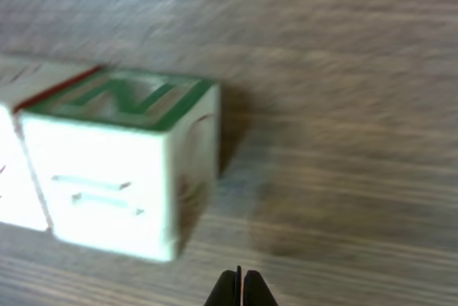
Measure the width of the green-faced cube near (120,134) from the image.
Approx. 3.9 centimetres.
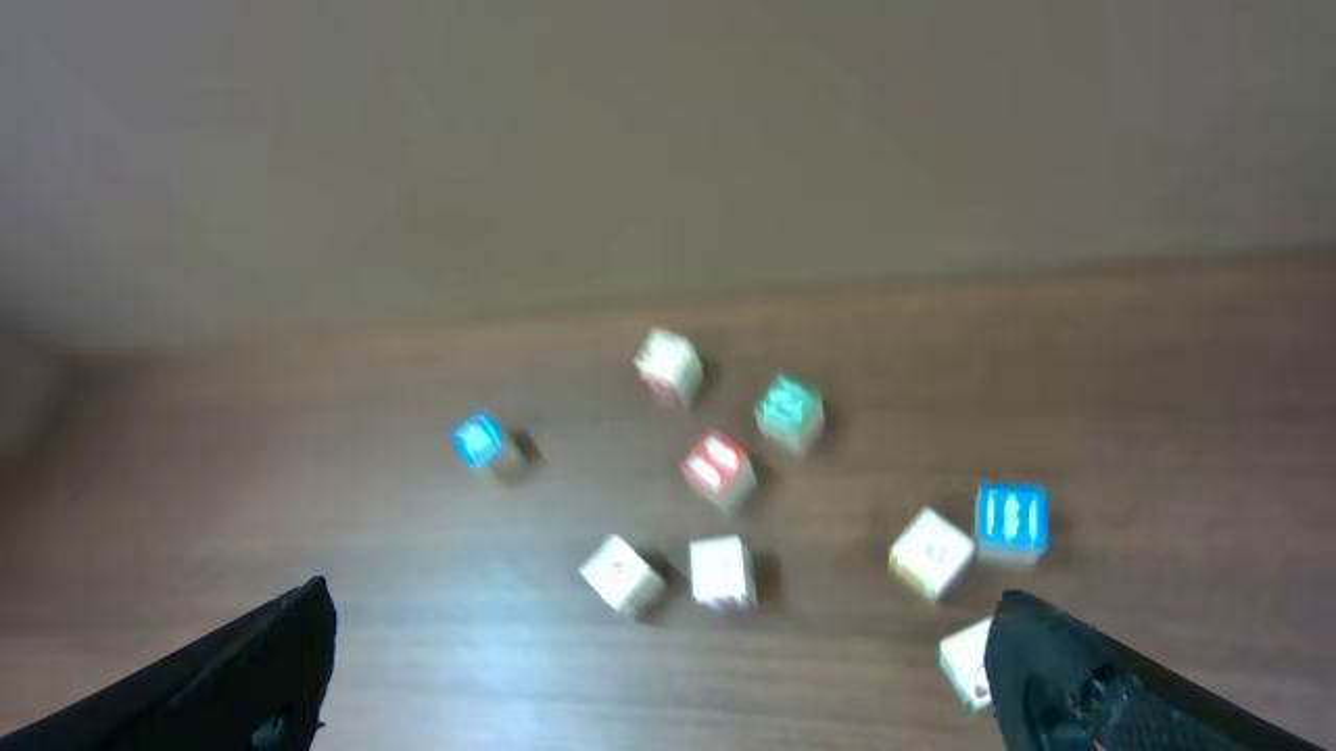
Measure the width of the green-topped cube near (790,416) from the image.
Approx. 4.1 centimetres.
